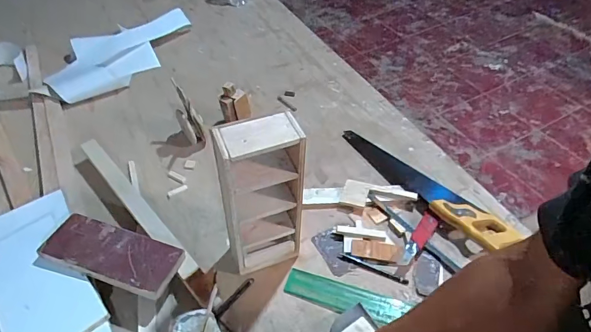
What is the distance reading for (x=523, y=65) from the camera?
207.6 cm

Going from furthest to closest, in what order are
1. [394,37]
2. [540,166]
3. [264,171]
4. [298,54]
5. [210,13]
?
[394,37], [540,166], [210,13], [298,54], [264,171]

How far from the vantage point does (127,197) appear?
30.08 inches

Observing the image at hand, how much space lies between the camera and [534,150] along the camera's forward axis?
1.734 meters

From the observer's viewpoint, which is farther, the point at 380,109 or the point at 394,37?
the point at 394,37

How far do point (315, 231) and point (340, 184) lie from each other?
12.3 centimetres

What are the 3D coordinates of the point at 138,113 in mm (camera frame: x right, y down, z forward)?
(-396, -133, 1009)

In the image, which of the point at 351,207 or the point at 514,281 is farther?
the point at 351,207

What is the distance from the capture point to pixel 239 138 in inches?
20.17

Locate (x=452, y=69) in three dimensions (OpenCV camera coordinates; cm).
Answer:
(81.8, -50.4, 211.5)

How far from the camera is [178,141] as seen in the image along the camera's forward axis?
3.064 feet

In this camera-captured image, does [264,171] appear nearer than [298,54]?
Yes

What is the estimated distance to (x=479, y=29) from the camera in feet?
7.771

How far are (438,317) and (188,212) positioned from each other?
1.692 ft

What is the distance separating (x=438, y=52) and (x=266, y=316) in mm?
1955

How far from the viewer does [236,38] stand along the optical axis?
4.158 ft

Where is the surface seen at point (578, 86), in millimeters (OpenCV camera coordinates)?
(1343, -378, 1940)

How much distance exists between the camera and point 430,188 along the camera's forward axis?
2.665 feet

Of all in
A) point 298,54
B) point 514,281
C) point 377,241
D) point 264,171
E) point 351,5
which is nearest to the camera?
point 514,281

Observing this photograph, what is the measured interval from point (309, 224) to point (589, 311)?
1.734 ft

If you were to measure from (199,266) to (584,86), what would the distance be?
2.074m

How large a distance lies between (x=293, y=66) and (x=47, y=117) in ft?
2.150

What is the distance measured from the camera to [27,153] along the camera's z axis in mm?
910
